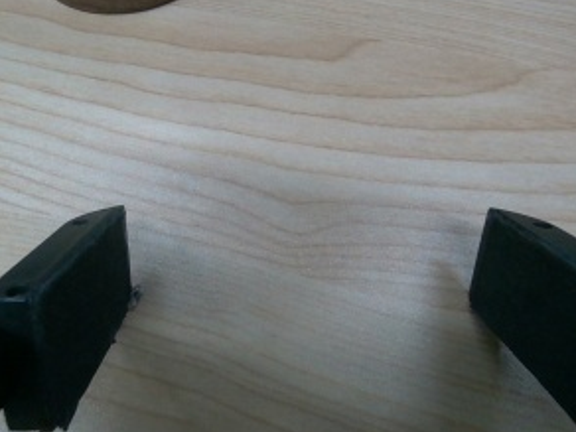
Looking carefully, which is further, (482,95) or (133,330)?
(482,95)

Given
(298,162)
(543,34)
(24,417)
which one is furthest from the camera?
(543,34)

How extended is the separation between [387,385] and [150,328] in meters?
0.054

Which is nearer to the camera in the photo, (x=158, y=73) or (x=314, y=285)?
(x=314, y=285)

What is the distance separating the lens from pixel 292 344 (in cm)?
9.7

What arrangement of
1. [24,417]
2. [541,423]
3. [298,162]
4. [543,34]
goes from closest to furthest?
[24,417] < [541,423] < [298,162] < [543,34]

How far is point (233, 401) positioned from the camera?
9.1 cm

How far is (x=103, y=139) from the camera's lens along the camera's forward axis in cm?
12.0

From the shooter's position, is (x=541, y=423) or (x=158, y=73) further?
(x=158, y=73)

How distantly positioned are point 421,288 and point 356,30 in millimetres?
89

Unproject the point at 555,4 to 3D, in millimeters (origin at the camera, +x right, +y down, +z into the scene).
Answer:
(93, -74, 155)

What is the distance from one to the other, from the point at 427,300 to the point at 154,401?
0.065 metres

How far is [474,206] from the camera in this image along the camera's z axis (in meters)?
0.116

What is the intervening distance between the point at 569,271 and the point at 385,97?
0.077 m

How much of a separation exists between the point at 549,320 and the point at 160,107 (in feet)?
0.356

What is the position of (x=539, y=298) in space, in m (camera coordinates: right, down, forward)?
(0.042, 0.014, 0.075)

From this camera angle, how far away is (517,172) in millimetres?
121

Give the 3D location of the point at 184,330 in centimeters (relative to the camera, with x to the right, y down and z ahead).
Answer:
(-2.4, 2.6, 9.7)

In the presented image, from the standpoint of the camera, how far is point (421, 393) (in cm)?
9.4

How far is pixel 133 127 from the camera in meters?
0.122

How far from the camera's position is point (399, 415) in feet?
0.300

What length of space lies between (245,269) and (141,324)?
0.027 m

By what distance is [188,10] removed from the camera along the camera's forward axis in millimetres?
145
